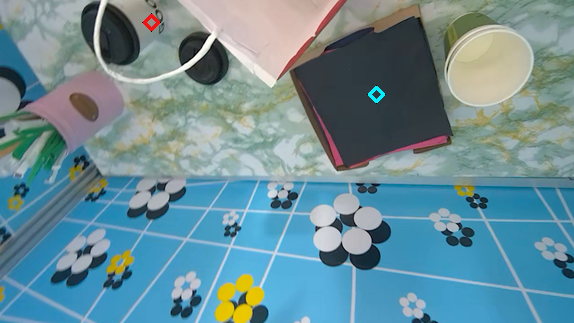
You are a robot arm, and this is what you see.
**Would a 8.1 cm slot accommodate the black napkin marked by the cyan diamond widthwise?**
No

